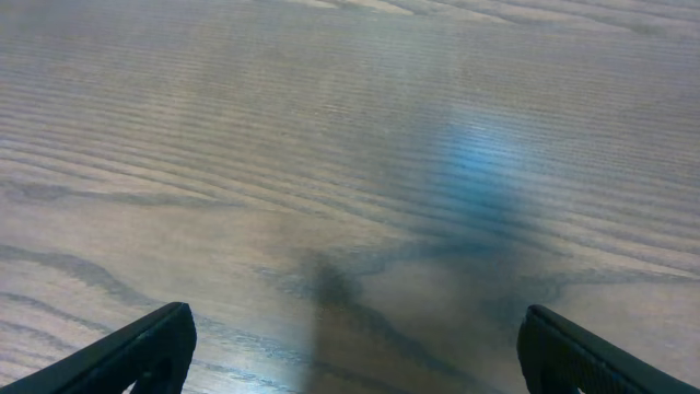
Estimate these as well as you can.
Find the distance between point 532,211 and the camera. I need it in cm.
Roughly 20.0cm from the viewpoint.
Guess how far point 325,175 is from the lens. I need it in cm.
Its depth is about 21.7cm.
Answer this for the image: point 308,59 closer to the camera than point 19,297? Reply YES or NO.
NO
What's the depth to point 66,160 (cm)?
Maybe 23.2cm.
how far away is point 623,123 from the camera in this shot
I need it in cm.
I'd say 22.1cm.
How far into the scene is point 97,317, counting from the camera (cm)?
Somewhere near 18.7cm.
